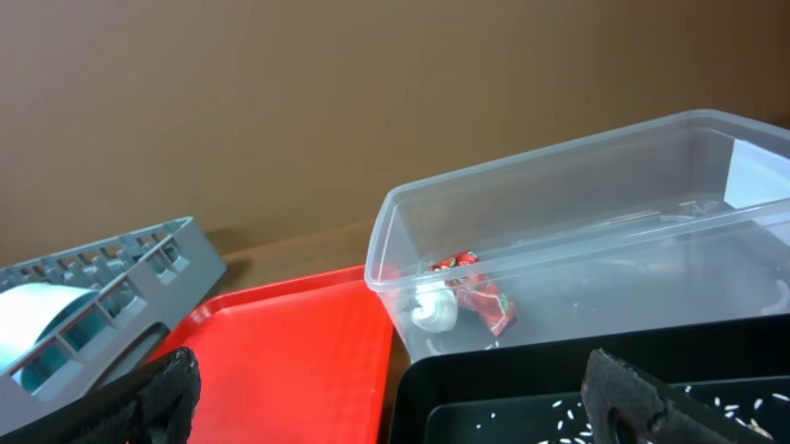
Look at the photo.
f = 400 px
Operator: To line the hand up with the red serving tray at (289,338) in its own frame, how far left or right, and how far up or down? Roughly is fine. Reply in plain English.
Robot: It's 0.11 m to the left and 0.22 m down in the gripper's frame.
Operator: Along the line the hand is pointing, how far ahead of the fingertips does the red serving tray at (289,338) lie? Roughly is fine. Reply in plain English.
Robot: Around 0.27 m to go.
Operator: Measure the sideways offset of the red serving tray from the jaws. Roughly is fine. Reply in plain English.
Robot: Approximately 0.11 m to the left.
